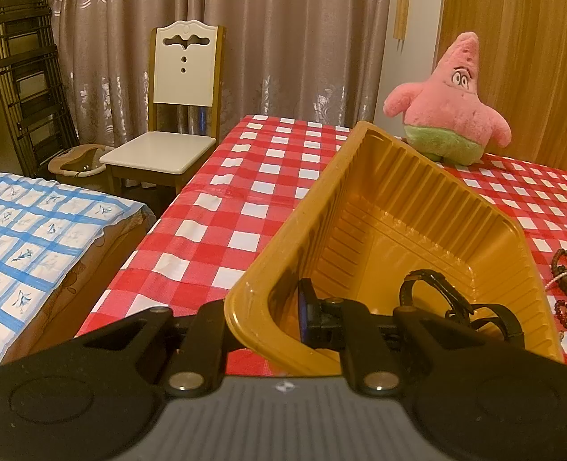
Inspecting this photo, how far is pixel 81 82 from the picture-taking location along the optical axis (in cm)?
150.2

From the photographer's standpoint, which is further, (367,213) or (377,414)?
(367,213)

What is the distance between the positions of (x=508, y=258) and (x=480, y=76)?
1.451ft

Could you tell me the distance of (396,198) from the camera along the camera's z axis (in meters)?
0.313

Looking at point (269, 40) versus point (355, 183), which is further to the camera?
point (269, 40)

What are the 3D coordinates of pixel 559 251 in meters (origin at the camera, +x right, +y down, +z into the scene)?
(0.362, 0.037, 0.326)

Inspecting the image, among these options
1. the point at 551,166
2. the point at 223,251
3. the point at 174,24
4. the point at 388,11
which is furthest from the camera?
the point at 174,24

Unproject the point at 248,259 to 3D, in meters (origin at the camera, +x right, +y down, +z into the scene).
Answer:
(-0.032, 0.026, 0.300)

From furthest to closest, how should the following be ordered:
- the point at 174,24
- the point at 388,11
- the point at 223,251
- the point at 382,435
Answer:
the point at 174,24, the point at 388,11, the point at 223,251, the point at 382,435

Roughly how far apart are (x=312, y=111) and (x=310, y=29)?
0.374m

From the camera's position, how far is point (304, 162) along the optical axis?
18.90 inches

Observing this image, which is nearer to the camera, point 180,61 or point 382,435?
point 382,435

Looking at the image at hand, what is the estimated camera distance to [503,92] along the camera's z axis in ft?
1.721

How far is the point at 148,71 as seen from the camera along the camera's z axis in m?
1.354

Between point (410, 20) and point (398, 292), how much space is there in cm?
80.1

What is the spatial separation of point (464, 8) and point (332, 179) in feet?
1.803

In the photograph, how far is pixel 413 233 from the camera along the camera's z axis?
31.2 centimetres

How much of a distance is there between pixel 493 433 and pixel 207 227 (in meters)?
0.312

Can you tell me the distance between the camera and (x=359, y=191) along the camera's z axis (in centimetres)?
31.4

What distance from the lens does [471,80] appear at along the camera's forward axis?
47.5cm

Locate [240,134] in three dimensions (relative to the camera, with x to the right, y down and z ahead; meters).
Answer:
(-0.074, -0.161, 0.545)

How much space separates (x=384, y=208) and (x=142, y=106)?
1555 mm

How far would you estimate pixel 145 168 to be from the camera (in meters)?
1.179
